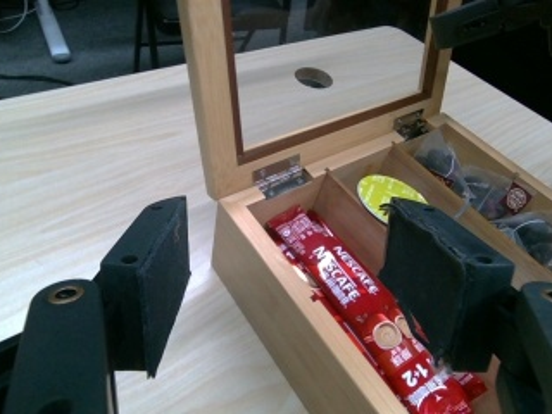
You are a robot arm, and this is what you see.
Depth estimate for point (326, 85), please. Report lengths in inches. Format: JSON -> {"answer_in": 10}
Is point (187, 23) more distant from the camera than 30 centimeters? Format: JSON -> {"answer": false}
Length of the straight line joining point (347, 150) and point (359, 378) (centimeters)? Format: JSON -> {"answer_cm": 16}
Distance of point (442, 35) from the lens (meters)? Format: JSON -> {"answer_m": 0.26}
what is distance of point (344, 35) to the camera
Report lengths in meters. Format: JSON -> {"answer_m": 0.25}
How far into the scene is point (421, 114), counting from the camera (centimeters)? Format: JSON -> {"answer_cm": 32}
